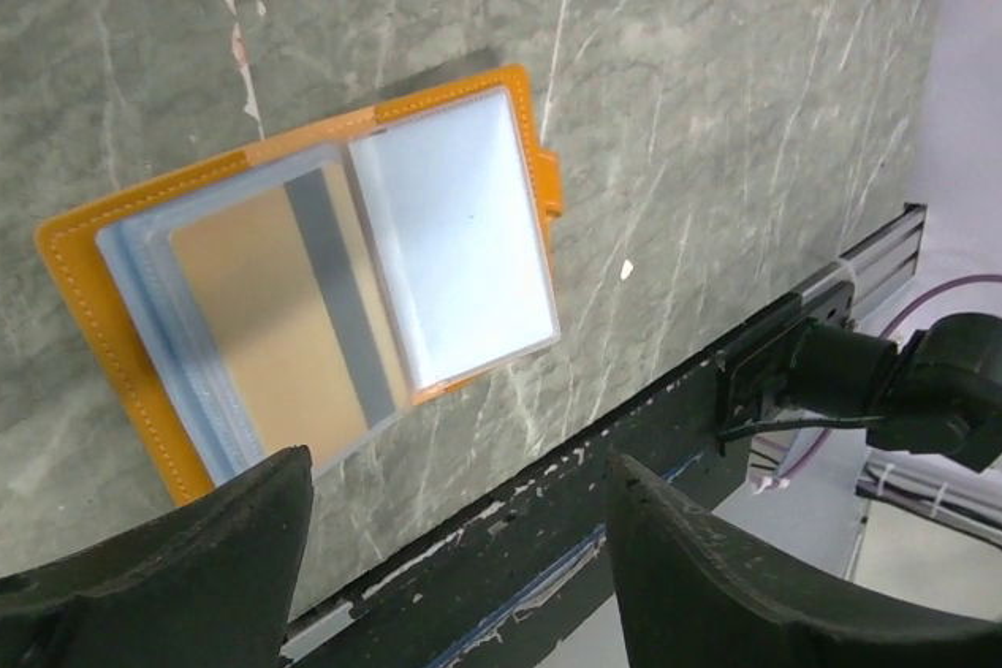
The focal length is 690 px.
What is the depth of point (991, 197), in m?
0.612
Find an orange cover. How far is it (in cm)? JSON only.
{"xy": [64, 236], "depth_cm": 15.5}
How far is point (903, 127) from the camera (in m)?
0.555
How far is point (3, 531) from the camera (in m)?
0.173
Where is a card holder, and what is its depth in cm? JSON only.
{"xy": [301, 284], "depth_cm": 19.7}
